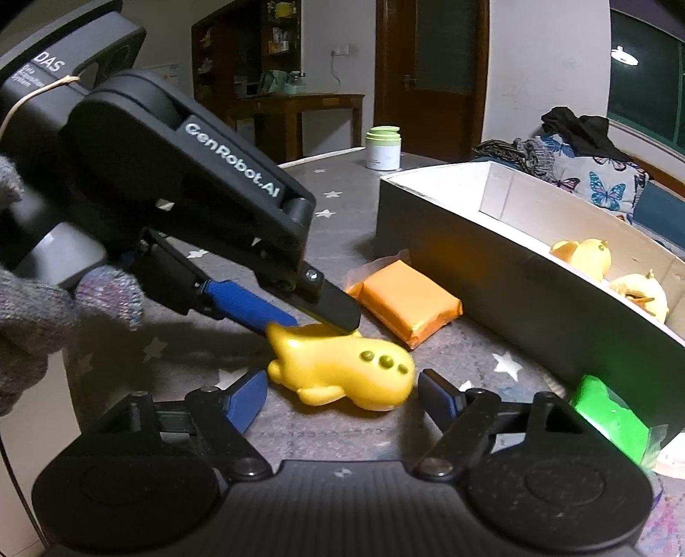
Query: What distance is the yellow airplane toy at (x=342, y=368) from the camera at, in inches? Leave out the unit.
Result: 5.5
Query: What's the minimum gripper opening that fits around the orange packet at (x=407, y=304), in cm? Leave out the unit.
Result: 5.7
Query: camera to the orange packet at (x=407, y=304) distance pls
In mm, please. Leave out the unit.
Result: 191
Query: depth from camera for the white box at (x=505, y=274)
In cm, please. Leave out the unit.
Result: 17.1
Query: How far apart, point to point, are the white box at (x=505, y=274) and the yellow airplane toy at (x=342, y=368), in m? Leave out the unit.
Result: 0.111
